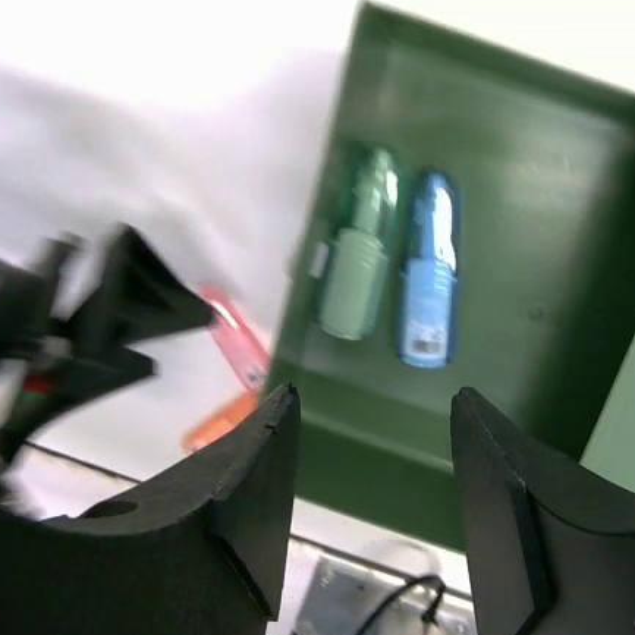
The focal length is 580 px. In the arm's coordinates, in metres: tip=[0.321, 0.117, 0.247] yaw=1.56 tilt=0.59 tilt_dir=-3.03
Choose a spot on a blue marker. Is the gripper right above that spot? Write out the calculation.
Blue marker: at (428, 269)
Spot straight below the gripper: (397, 291)
Gap right in the picture ~ 0.014 m
Gap up in the picture ~ 0.012 m
Picture right, in the arm's axes = (cos(yaw), sin(yaw)) = (cos(1.56), sin(1.56)) = (0.011, 1.000)
Picture up, in the arm's axes = (-sin(yaw), cos(yaw)) = (-1.000, 0.011)
Move = gap right * picture right + gap up * picture up = 0.014 * (0.011, 1.000) + 0.012 * (-1.000, 0.011) = (-0.012, 0.014) m
Goal = tip + move = (0.321, 0.117) + (-0.012, 0.014) = (0.309, 0.131) m
Length of the move = sqrt((-0.012)**2 + 0.014**2) = 0.018 m
Lined up (within 0.02 m)? 0.018 < 0.02, so yes
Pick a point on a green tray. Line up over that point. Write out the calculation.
Green tray: at (575, 172)
Spot straight below the gripper: (397, 291)
Gap right in the picture ~ 0.074 m
Gap up in the picture ~ 0.053 m
Picture right, in the arm's axes = (cos(yaw), sin(yaw)) = (cos(1.56), sin(1.56)) = (0.011, 1.000)
Picture up, in the arm's axes = (-sin(yaw), cos(yaw)) = (-1.000, 0.011)
Move = gap right * picture right + gap up * picture up = 0.074 * (0.011, 1.000) + 0.053 * (-1.000, 0.011) = (-0.052, 0.075) m
Goal = tip + move = (0.321, 0.117) + (-0.052, 0.075) = (0.269, 0.192) m
Length of the move = sqrt((-0.052)**2 + 0.075**2) = 0.091 m
Lined up before the move (within 0.02 m)? 0.091 >= 0.02, so no
